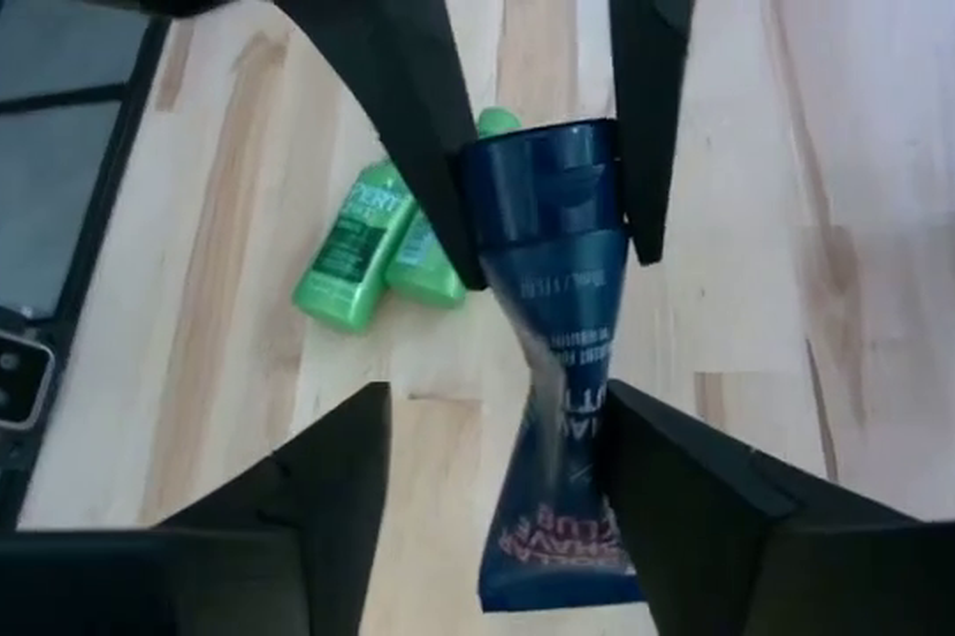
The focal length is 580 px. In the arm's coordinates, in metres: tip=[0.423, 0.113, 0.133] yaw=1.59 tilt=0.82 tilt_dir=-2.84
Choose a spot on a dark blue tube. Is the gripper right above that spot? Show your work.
Dark blue tube: at (554, 265)
Spot straight below the gripper: (508, 418)
Error right in the picture ≈ 0.013 m
Error up in the picture ≈ 0.019 m
Picture right, in the arm's axes = (cos(yaw), sin(yaw)) = (cos(1.59), sin(1.59)) = (-0.019, 1.000)
Picture up, in the arm's axes = (-sin(yaw), cos(yaw)) = (-1.000, -0.019)
Move = error right * picture right + error up * picture up = 0.013 * (-0.019, 1.000) + 0.019 * (-1.000, -0.019) = (-0.019, 0.013) m
Goal = tip + move = (0.423, 0.113) + (-0.019, 0.013) = (0.404, 0.126) m
Distance to move = sqrt((-0.019)^2 + 0.013^2) = 0.023 m
Lined up (within 0.02 m)? 0.023 >= 0.02, so no
